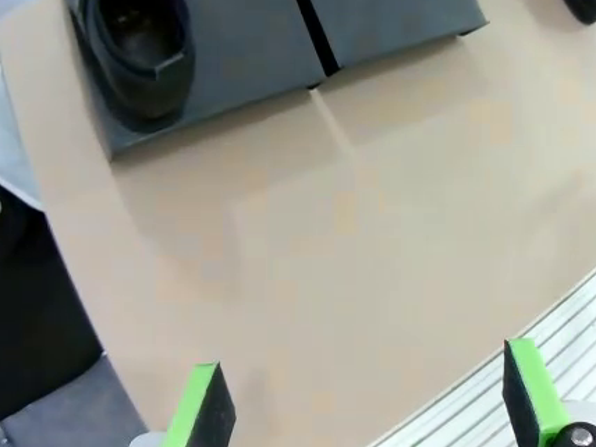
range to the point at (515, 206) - 55.7 cm.
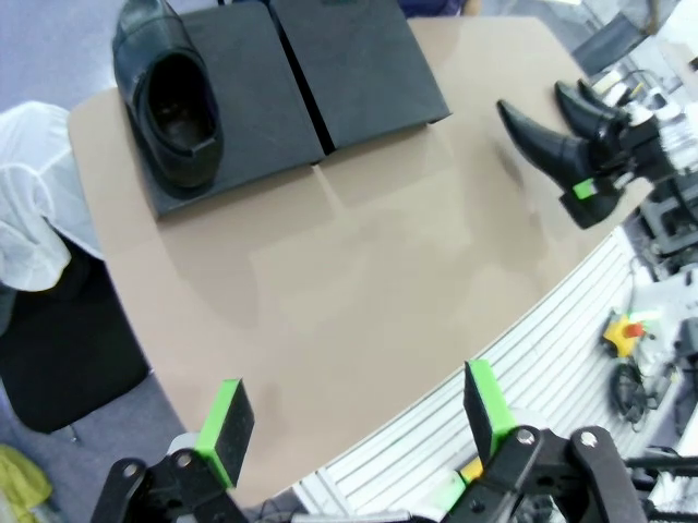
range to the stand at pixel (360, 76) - 50.7 cm.
